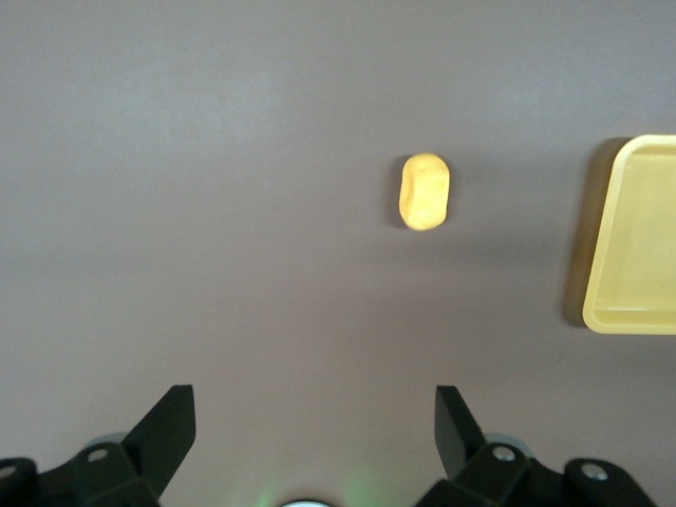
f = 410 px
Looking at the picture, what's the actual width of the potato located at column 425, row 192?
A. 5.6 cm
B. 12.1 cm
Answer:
A
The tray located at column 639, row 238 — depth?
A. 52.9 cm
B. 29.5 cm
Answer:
A
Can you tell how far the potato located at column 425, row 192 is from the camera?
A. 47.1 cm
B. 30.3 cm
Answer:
A
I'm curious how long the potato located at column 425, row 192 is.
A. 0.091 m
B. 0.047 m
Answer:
A
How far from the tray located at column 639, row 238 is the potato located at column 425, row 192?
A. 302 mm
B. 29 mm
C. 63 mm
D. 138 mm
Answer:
A
